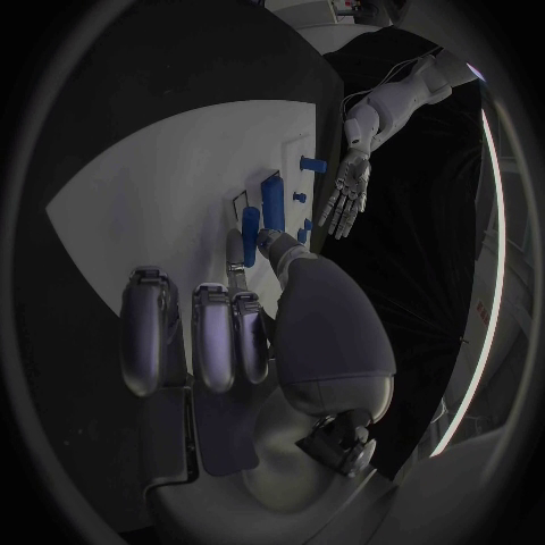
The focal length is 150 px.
(1) i need the depth for the surface at [374, 231]
Measure in cm. Format: JSON
Solution: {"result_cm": 68.0}
(2) Say which is nearer to the lens: the surface at [234, 184] or the surface at [274, 150]. Format: JSON
Solution: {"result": "surface at [234, 184]"}
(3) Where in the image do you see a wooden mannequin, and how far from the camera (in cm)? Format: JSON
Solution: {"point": null, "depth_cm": null}
